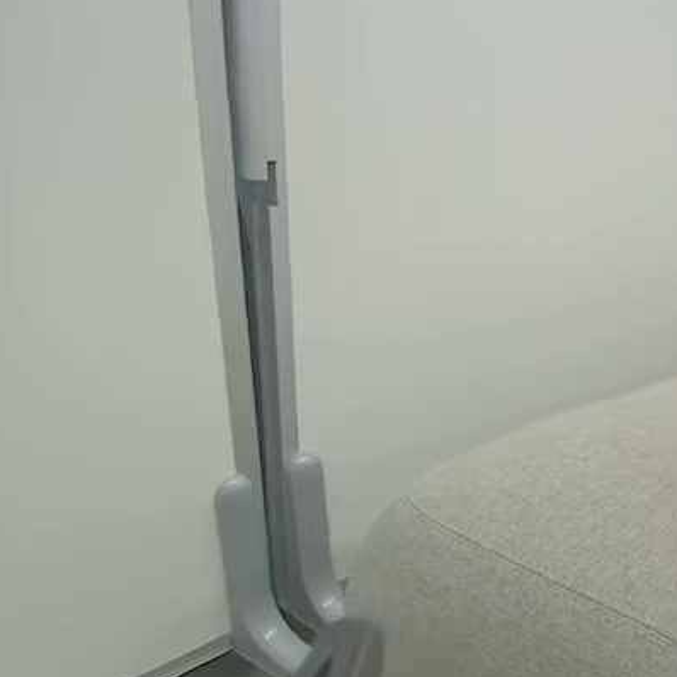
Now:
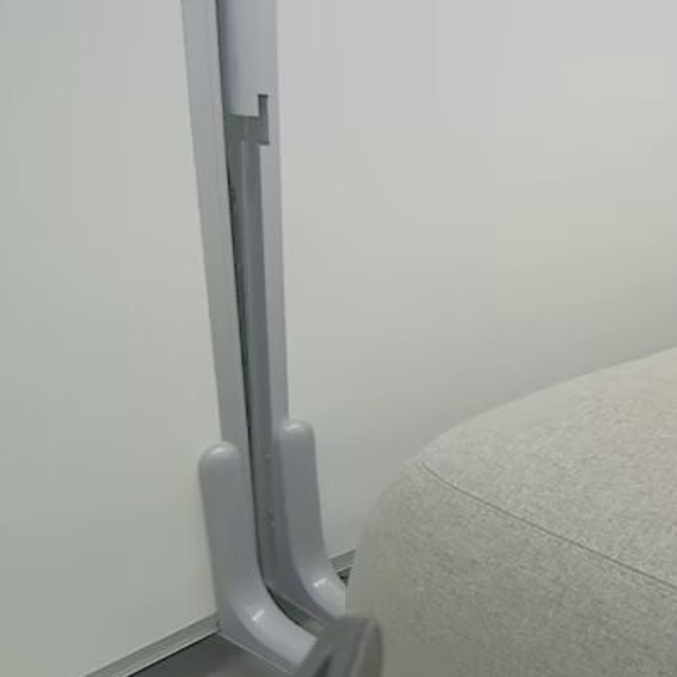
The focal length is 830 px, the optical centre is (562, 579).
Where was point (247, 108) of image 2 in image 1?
[257, 173]
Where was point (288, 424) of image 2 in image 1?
[298, 457]
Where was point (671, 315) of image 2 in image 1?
[671, 344]
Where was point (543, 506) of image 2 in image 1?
[509, 538]
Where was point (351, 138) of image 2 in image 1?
[354, 195]
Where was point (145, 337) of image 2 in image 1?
[164, 382]
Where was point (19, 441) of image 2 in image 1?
[50, 477]
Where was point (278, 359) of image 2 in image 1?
[288, 398]
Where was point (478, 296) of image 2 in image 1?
[479, 333]
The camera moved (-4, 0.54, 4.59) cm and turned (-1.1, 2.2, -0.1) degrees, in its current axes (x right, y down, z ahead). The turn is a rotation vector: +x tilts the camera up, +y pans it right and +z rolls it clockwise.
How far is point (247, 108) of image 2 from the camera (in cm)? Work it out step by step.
In image 1: (257, 173)
Lens distortion: too large to triangulate
Depth ~ 60.3 cm
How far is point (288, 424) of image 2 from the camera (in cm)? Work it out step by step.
In image 1: (298, 457)
Lens distortion: small
With the camera's turn undone = (298, 457) rotated by (1.1, -2.2, 0.1) degrees = (262, 438)
Disparity in x = 262 - 288 = -26 px
Pixels from centre = 262 - 562 = -300 px
Depth = (focal length * move right - pixels from centre * move ahead) / disparity = (830 * (-4) - (-300) * 4.59) / (-26) = (-3320 - (-1377)) / (-26) = -1943 / (-26) = 74.7 cm
